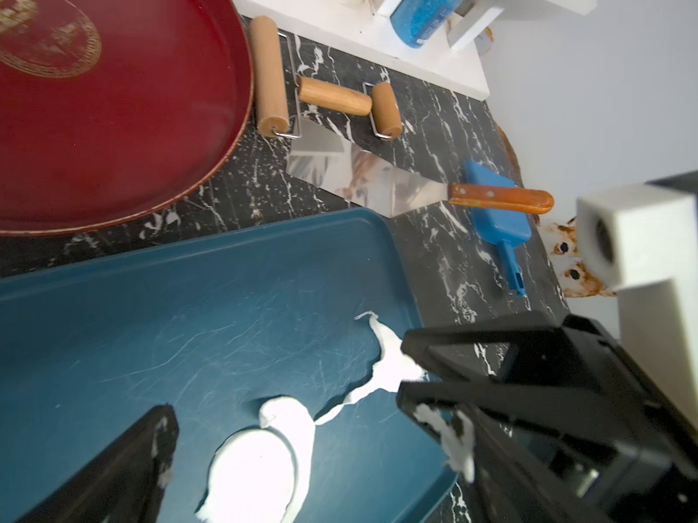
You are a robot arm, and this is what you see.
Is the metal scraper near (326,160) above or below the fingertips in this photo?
above
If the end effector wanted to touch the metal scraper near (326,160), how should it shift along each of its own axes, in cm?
right: 1.1 cm; up: 3.2 cm; forward: 25.8 cm
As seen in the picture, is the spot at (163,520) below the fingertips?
yes
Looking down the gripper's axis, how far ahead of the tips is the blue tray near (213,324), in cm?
10.9 cm
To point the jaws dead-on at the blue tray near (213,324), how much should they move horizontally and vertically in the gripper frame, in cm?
left: 7.6 cm; down: 5.2 cm
